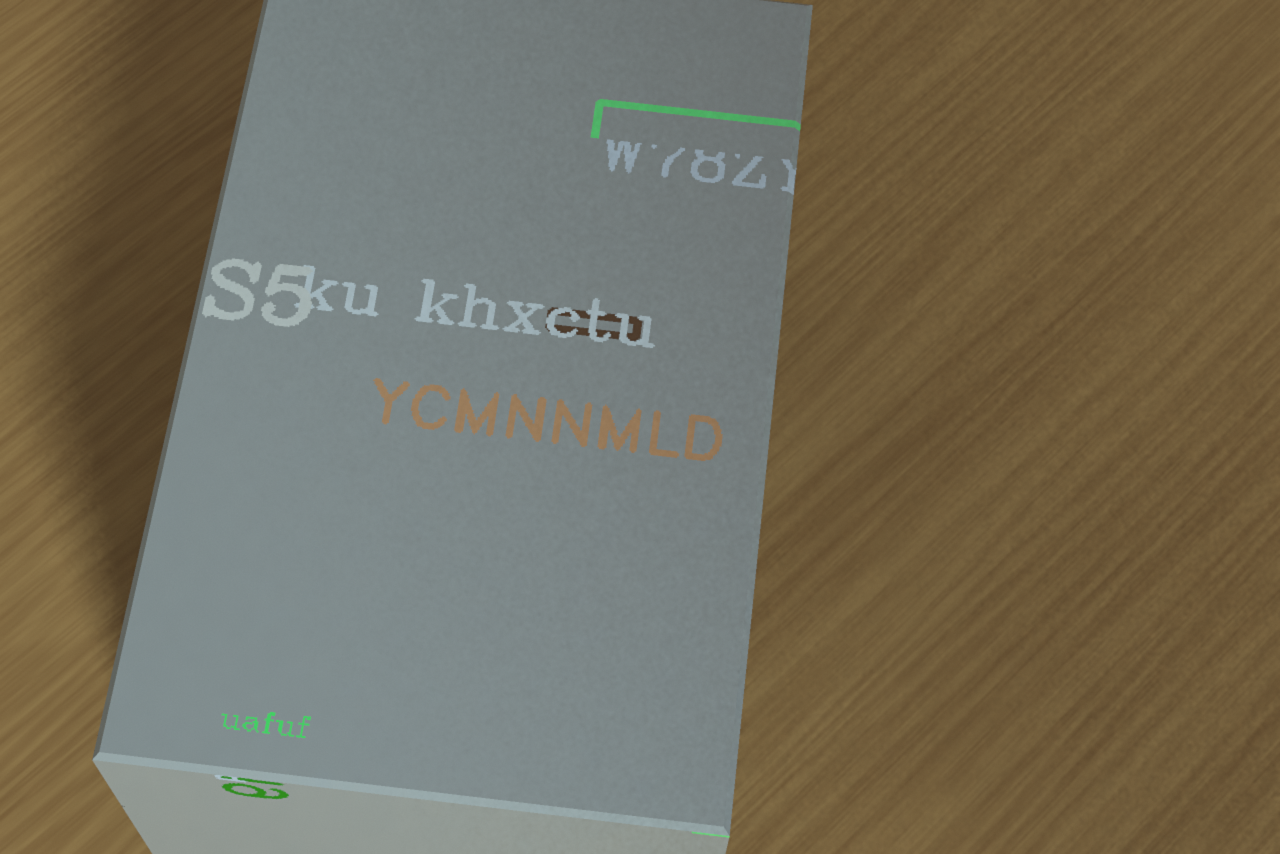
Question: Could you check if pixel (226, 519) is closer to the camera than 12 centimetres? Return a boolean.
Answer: false

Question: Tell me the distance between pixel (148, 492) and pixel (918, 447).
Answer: 11.9 centimetres

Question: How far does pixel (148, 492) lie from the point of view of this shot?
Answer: 34.9 centimetres

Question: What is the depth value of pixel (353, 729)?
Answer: 26.7 centimetres

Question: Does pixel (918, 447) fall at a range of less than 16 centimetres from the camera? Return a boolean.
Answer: false

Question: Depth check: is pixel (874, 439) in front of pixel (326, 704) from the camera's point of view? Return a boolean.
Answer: false

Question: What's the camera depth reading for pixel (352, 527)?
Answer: 27.8 centimetres

